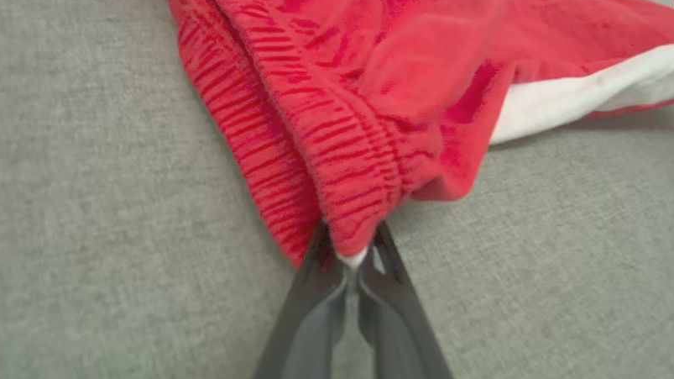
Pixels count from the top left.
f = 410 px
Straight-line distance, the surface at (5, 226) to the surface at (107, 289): 2.5 cm.
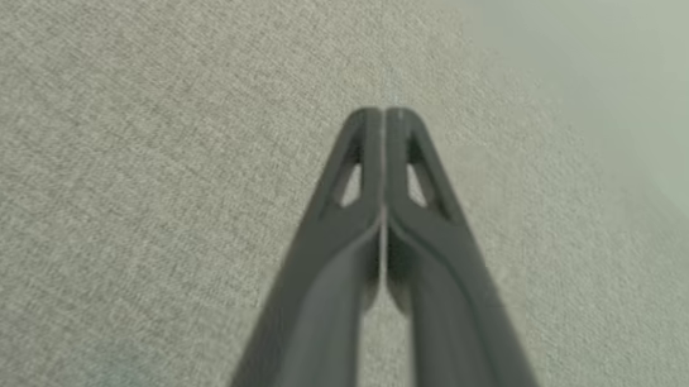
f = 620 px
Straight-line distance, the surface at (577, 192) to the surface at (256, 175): 24.0 cm.
